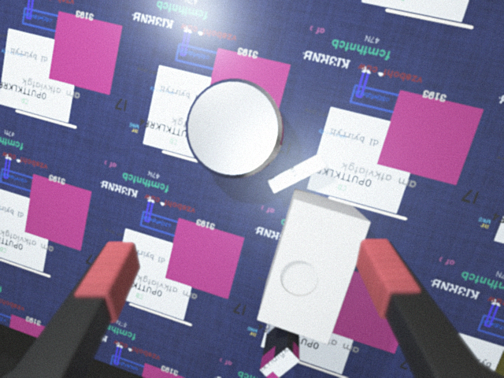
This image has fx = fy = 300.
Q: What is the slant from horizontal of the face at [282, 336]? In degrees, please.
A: 90
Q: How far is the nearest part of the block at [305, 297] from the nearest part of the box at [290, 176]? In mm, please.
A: 6
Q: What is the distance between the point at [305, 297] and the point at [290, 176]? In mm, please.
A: 102
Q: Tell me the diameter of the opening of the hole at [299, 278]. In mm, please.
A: 28
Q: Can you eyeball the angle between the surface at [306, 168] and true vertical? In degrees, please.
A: 90
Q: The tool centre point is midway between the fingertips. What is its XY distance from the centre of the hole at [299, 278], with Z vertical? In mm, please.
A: 59
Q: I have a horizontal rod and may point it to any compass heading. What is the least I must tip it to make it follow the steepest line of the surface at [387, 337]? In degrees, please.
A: 0
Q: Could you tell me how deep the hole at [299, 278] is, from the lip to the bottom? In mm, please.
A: 3
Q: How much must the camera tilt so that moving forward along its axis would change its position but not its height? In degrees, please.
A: 79
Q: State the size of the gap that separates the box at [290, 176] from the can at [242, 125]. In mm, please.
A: 11
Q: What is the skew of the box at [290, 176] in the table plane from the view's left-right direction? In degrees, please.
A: 28
